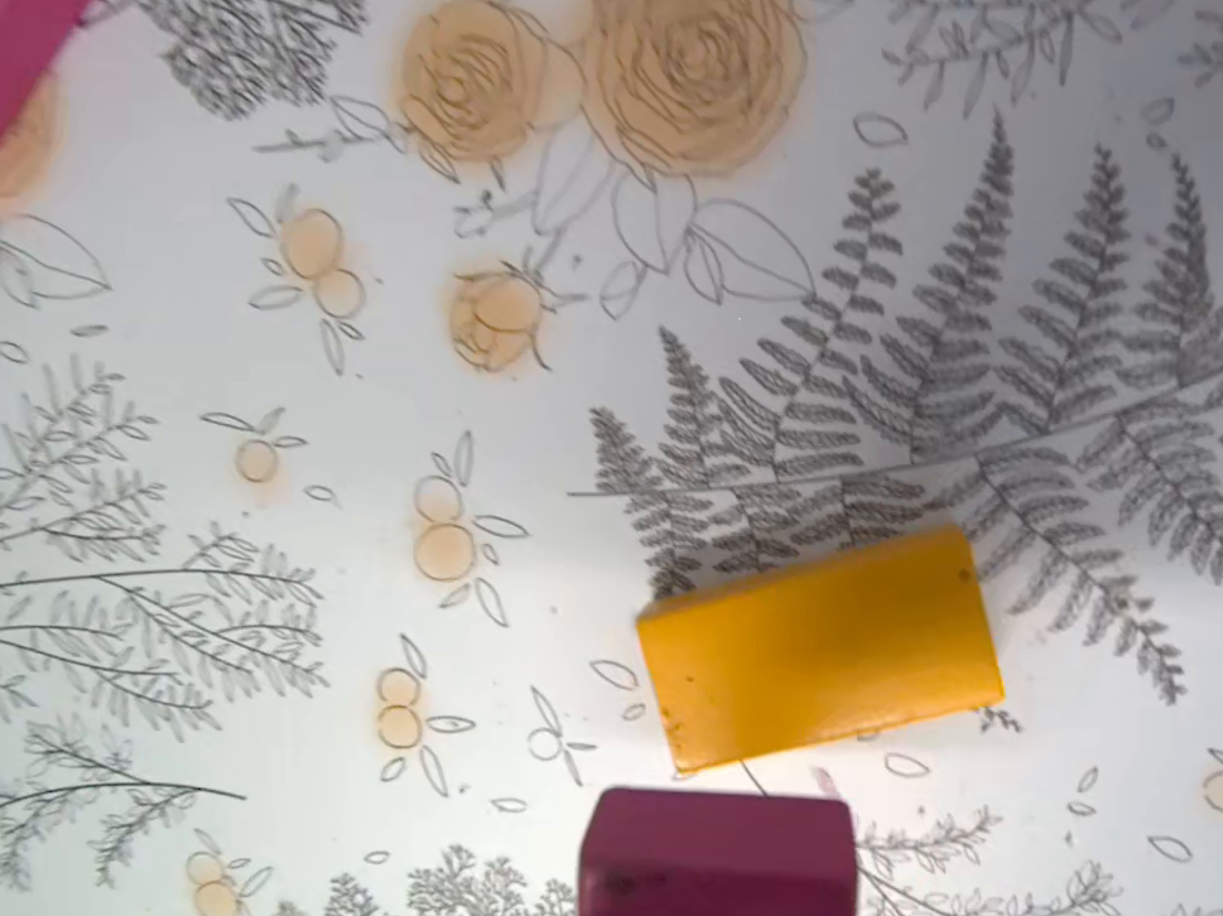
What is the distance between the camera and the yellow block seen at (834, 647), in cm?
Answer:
15.0 centimeters
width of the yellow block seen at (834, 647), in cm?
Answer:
3.0 centimeters
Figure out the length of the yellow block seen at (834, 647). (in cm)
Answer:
5.9 centimeters
